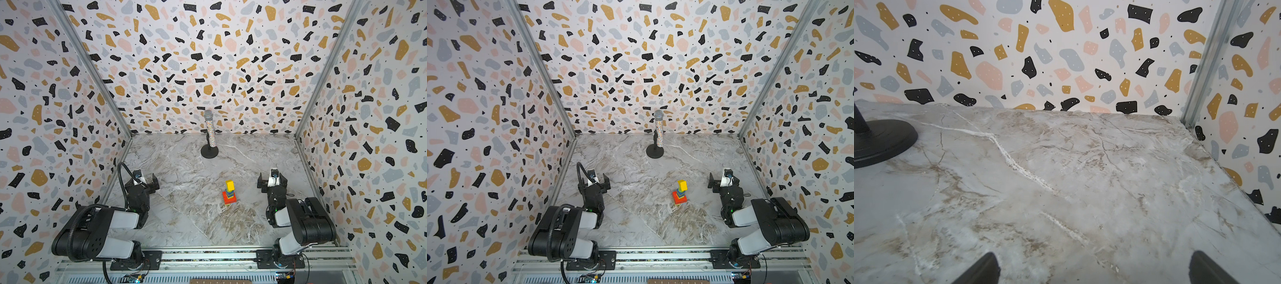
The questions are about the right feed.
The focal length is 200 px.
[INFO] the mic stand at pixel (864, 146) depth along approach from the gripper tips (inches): 8
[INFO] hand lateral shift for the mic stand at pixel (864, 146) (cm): 33 to the left
